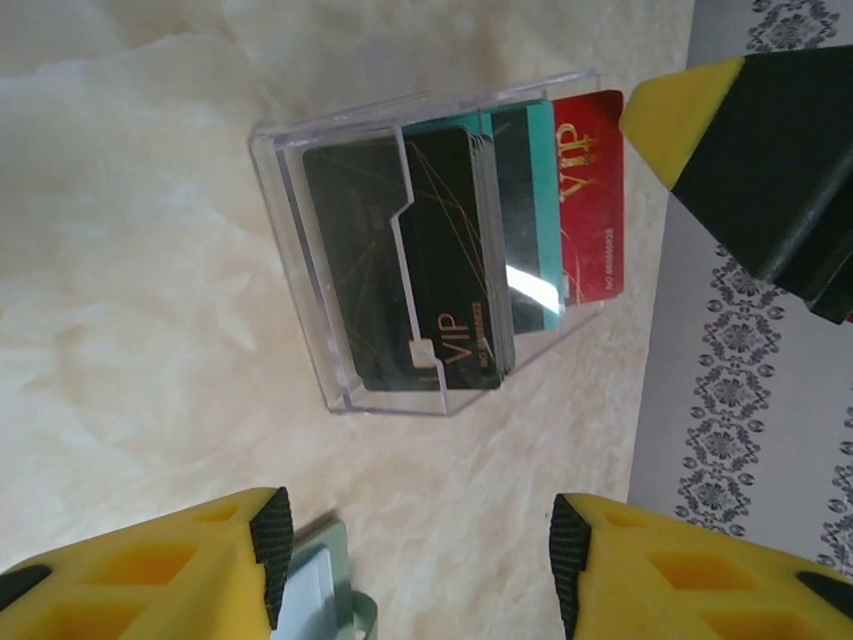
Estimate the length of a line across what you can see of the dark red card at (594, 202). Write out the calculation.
Actual span: about 8.4 cm
Endpoints: (588, 94), (600, 299)
Span in pixels = sqrt((600 - 588)^2 + (299 - 94)^2) = 205 px
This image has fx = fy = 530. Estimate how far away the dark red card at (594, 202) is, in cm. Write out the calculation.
Depth = focal length * actual span / span in pixels = 530 * 8.4 / 205 = 21.7 cm
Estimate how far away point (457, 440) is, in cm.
28.2
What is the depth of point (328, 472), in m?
0.210
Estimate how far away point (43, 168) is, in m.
0.122
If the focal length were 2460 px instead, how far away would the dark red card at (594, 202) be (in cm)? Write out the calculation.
Depth = focal length * actual span / span in pixels = 2460 * 8.4 / 205 = 100.8 cm
